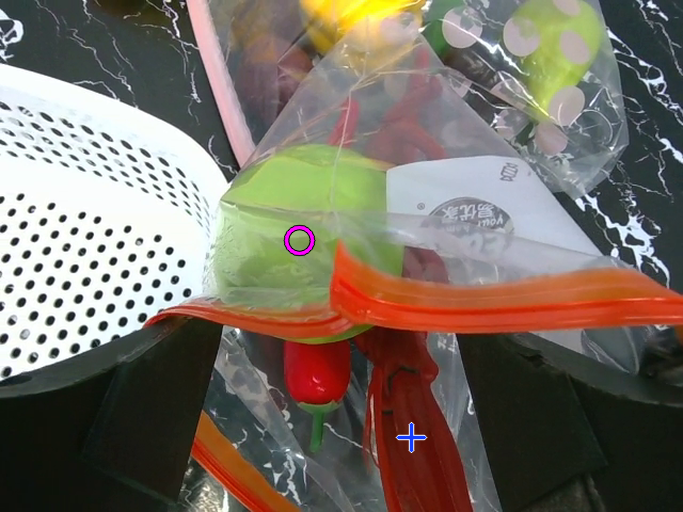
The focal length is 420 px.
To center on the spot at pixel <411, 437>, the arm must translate right.
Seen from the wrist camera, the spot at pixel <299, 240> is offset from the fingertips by 10 mm to the left.
